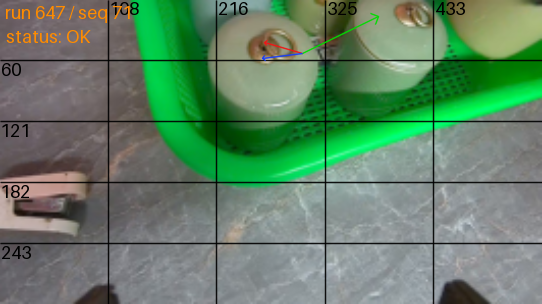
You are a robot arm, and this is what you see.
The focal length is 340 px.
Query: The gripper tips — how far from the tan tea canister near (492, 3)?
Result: Distance is 255 mm.
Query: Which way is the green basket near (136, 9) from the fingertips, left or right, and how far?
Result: 96 mm left, more or less.
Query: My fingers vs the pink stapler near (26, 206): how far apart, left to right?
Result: Best guess: 178 mm left.
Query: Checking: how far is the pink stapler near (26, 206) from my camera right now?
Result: About 237 mm.
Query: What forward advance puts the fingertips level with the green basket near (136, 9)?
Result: Approximately 171 mm.
